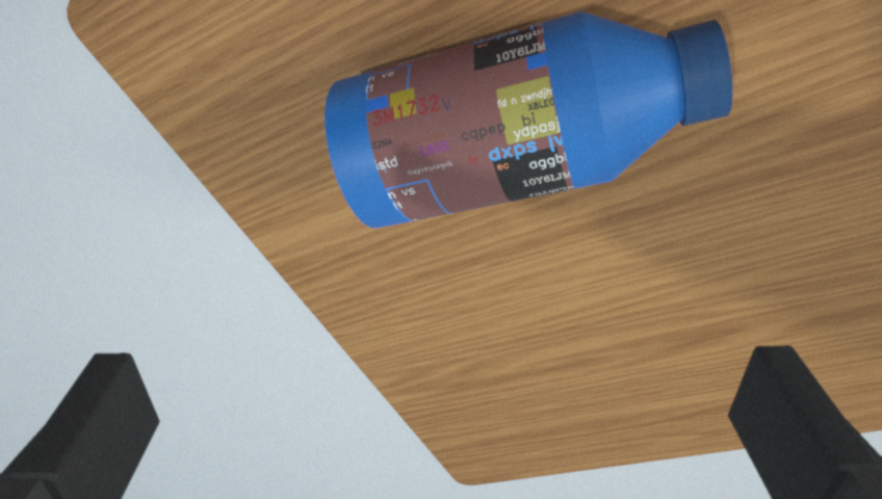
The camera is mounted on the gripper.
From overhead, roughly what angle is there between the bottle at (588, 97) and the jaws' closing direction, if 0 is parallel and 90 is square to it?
18°
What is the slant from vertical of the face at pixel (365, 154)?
62°
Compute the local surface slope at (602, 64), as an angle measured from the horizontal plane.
55°
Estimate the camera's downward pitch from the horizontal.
49°
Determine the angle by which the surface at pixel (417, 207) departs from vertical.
66°
